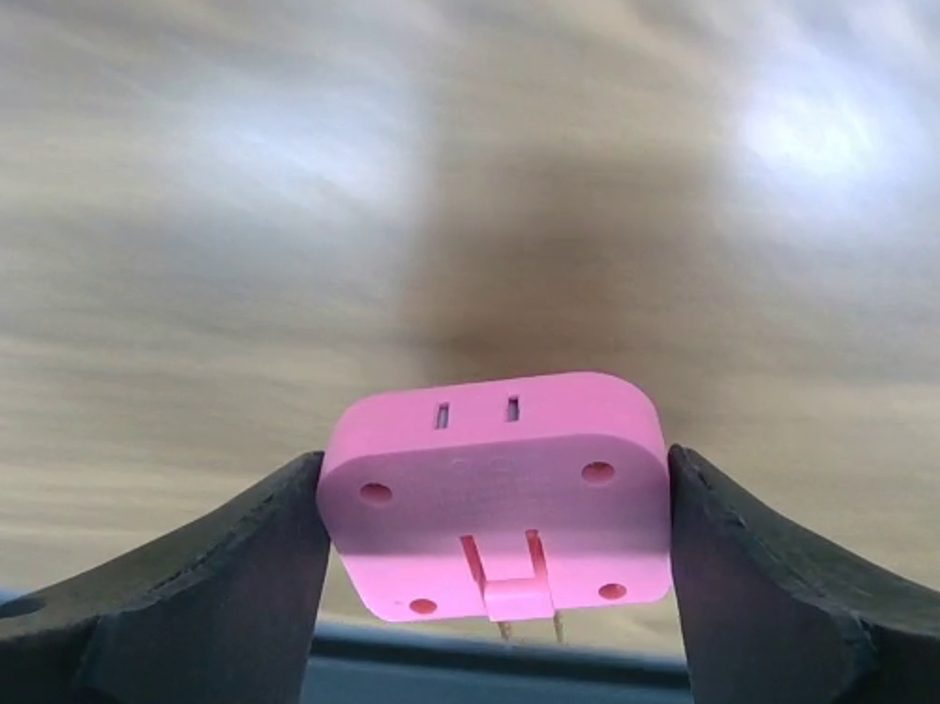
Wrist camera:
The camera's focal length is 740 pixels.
The width of the pink plug at x=505, y=500 is 0.06 m.
